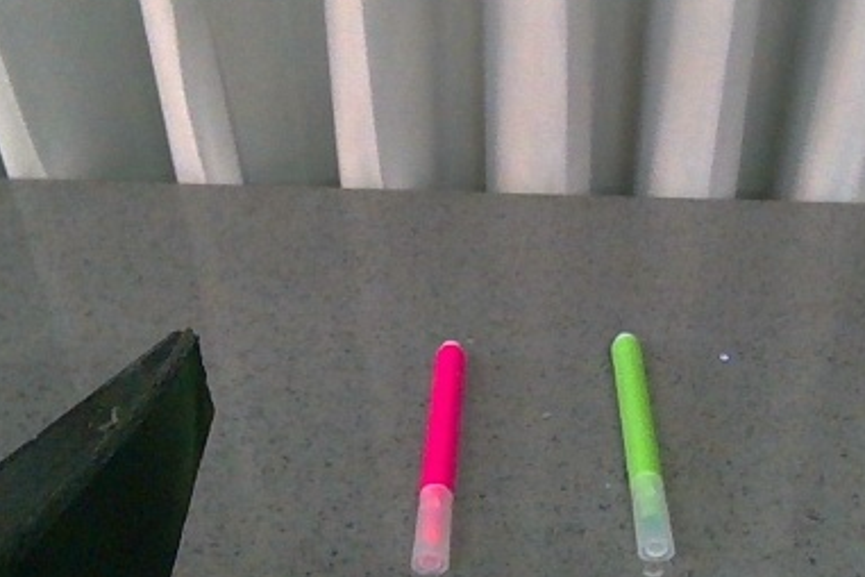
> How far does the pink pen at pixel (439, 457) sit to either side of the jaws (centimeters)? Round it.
left by 3
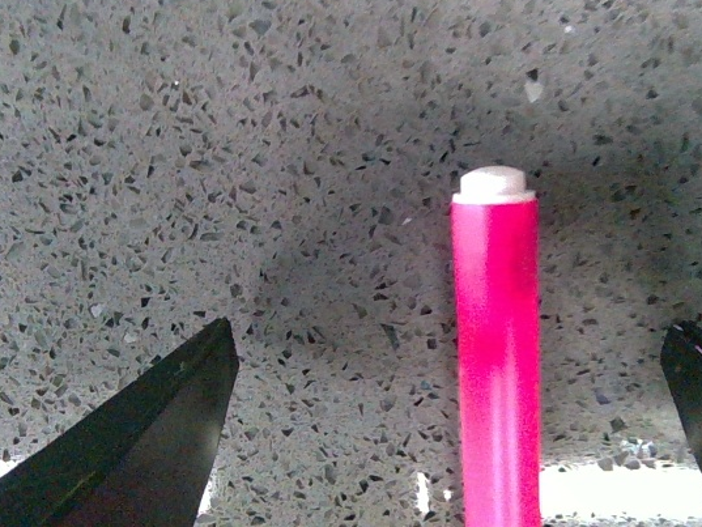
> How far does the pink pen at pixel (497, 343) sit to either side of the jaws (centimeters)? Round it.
right by 1
